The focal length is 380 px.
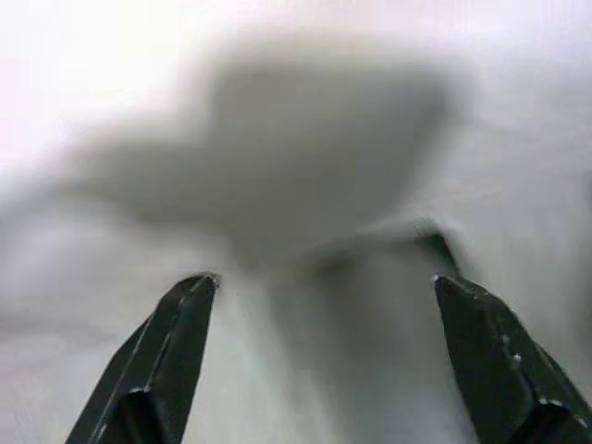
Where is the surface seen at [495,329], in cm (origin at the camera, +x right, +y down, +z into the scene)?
(4.3, 2.4, 8.2)

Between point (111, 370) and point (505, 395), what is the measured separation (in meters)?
0.077

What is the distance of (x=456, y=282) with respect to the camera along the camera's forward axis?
0.336ft

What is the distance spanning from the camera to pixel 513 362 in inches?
2.94

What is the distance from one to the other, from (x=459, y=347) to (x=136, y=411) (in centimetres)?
7.6

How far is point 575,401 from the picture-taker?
0.220 feet

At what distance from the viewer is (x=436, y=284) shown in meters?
0.112

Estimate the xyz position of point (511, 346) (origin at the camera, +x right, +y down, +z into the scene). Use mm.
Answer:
(44, 26, 78)

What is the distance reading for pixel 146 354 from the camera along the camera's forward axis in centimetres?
7.4

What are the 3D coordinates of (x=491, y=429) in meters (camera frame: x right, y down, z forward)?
(0.040, 0.043, 0.077)

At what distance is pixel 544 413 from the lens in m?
0.067

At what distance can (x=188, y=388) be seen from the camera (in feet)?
0.281

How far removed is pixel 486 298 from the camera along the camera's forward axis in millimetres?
92

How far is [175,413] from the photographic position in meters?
0.077

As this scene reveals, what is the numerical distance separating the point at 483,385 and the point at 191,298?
0.069m
